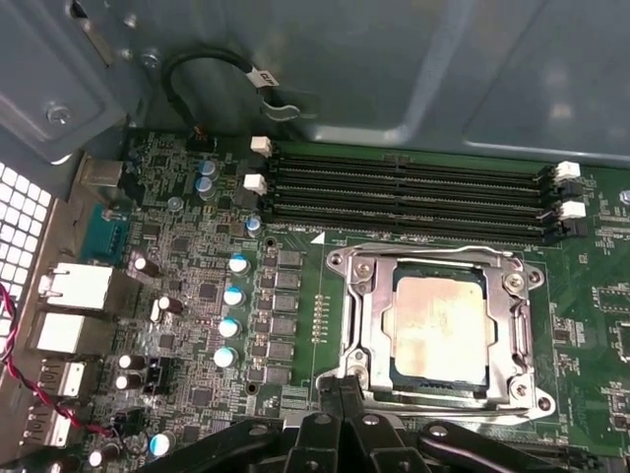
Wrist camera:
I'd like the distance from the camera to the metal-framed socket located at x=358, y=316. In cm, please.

Depth: 17.3 cm.

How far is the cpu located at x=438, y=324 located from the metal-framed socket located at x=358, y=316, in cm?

Roughly 3.5 cm in a straight line.

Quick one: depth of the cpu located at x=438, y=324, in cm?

I'd estimate 16.9 cm.

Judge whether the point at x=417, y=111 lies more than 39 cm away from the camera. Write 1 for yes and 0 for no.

0

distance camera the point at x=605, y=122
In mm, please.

It's 172 mm away.

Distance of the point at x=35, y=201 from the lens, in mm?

Approximately 147 mm.

